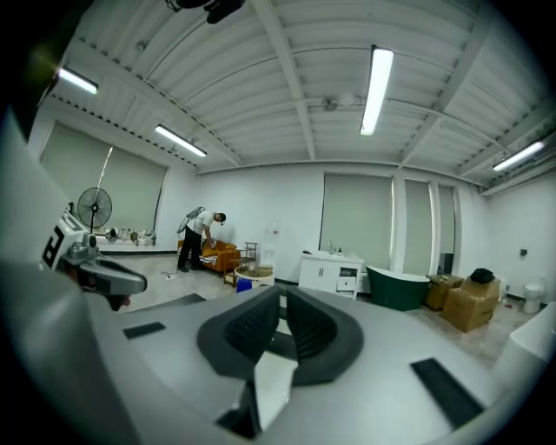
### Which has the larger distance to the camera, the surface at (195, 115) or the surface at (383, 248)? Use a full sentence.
Measured from the camera, the farther of the surface at (195, 115) and the surface at (383, 248) is the surface at (383, 248).

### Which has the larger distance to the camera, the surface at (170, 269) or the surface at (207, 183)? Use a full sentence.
Measured from the camera, the farther of the surface at (170, 269) and the surface at (207, 183) is the surface at (207, 183).

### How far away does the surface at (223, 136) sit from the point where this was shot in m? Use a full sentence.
In this image, the depth of the surface at (223, 136) is roughly 2.39 m.

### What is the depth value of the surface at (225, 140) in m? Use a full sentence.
The camera is separated from the surface at (225, 140) by 2.55 m.

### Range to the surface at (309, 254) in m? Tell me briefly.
The surface at (309, 254) sits 2.23 m from the camera.

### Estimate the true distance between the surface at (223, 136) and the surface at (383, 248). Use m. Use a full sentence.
The real-world distance between the surface at (223, 136) and the surface at (383, 248) is approximately 4.17 m.

